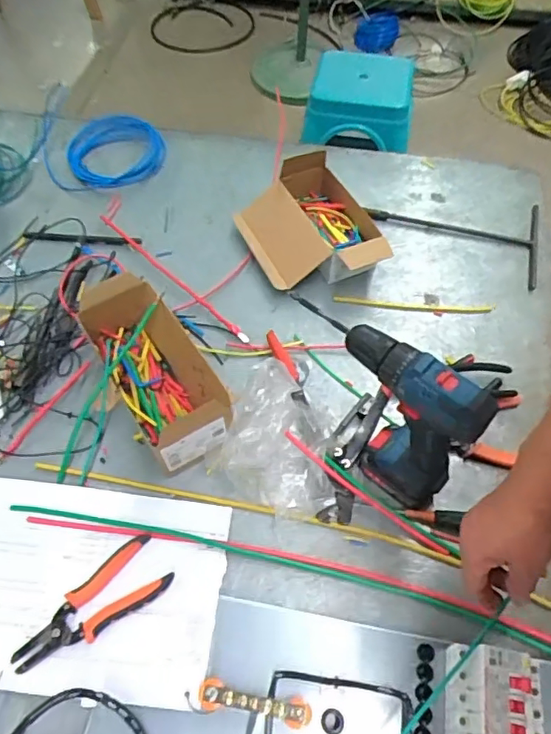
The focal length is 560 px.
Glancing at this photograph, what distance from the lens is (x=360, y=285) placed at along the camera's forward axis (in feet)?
2.795

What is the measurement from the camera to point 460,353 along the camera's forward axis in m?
0.779

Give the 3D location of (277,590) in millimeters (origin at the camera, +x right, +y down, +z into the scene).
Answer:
(2, 242, 605)

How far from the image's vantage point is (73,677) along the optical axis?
21.61 inches

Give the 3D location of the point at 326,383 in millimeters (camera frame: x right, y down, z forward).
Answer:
(68, 22, 752)

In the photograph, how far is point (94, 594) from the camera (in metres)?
0.590

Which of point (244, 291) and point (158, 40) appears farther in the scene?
point (158, 40)

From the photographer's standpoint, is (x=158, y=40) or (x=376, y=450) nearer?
(x=376, y=450)

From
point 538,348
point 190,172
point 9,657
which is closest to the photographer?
point 9,657

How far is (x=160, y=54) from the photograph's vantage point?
7.886 ft

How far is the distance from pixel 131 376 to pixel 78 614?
0.921 ft

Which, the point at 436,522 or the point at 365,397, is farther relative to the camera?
the point at 365,397

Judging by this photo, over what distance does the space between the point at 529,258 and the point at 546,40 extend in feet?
6.706

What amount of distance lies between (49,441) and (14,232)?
0.406m

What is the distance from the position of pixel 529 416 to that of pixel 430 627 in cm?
30.2

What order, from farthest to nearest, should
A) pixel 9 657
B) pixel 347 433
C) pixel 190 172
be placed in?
pixel 190 172, pixel 347 433, pixel 9 657

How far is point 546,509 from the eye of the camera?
456mm

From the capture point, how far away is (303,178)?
0.895 meters

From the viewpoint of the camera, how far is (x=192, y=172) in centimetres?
96.8

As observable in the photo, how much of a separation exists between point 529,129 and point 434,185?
1446 millimetres

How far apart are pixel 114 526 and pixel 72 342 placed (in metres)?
0.266

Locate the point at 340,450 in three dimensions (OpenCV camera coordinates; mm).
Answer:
(79, 101, 678)

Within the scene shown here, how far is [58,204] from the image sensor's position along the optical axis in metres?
0.912
